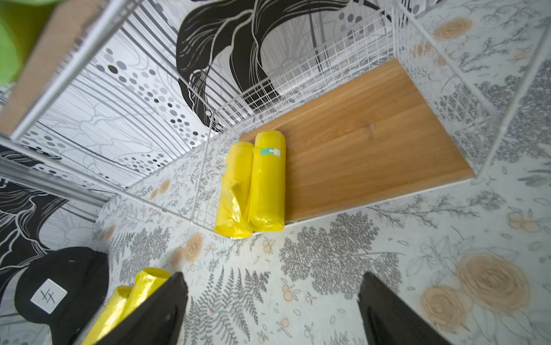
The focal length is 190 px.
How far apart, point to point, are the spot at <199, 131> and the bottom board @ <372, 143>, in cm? Roughly 41.7 centimeters.
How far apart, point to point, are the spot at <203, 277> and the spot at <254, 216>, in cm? Roughly 15.0 centimeters.
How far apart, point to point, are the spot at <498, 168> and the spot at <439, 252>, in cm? Roughly 9.2 centimeters.
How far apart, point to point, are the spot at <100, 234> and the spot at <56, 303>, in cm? Roughly 18.6 centimeters.
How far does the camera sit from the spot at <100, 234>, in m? Roughly 0.562 meters from the viewpoint.
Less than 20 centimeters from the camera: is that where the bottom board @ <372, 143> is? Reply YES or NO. NO
